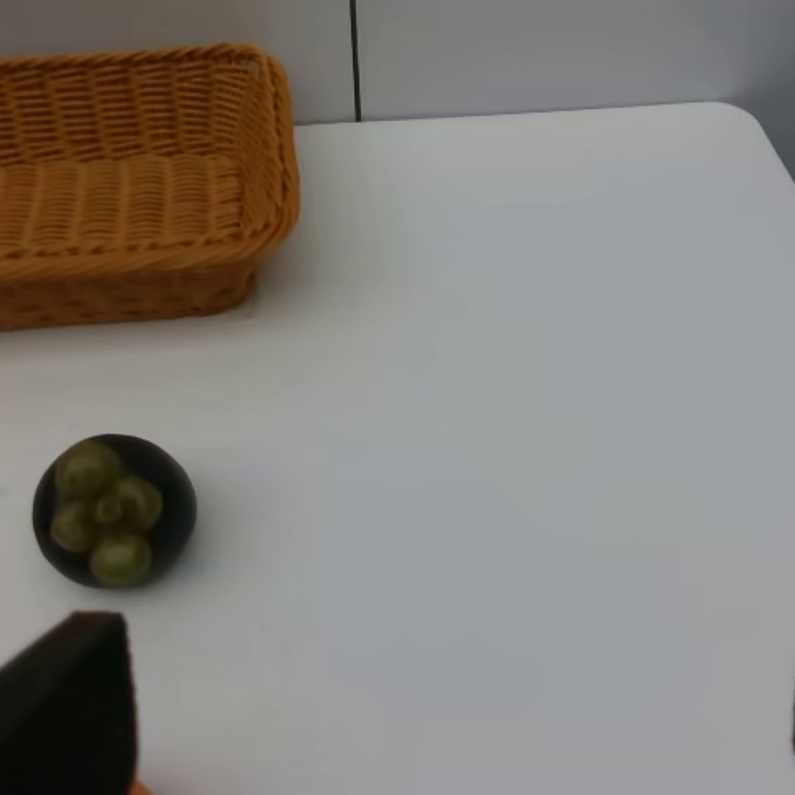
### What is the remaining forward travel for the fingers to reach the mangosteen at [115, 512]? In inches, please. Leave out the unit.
9.8

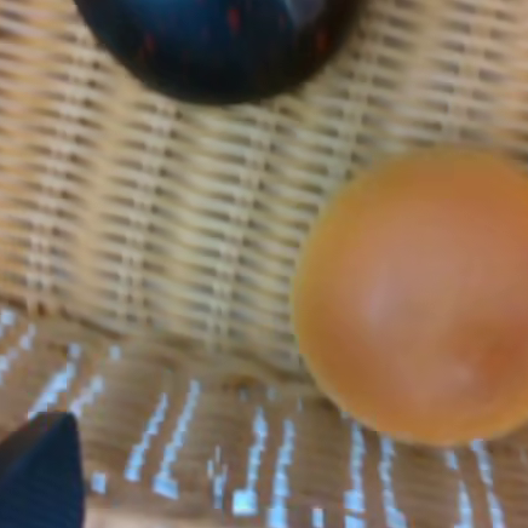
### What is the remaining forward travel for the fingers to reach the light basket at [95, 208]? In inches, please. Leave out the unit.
3.5

